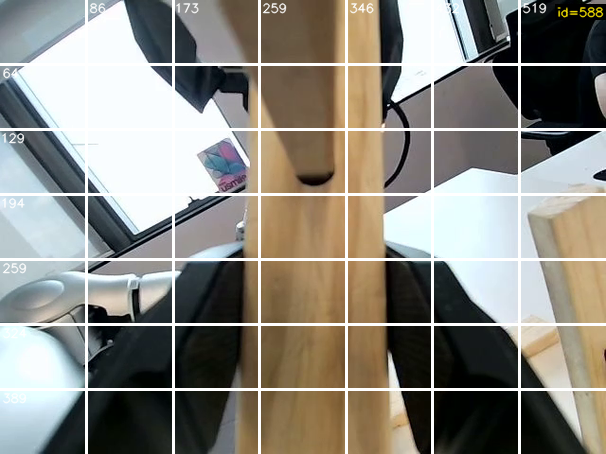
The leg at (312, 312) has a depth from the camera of eighty-two millimetres.
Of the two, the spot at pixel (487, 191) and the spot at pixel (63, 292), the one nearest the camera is the spot at pixel (63, 292).
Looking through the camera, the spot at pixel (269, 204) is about eighty-eight millimetres away.
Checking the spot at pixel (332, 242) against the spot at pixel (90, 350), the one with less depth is the spot at pixel (332, 242).
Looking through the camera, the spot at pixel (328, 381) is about eighty millimetres away.
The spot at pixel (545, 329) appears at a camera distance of three hundred twenty-seven millimetres.
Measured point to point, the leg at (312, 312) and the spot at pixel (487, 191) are seven hundred seventy-two millimetres apart.
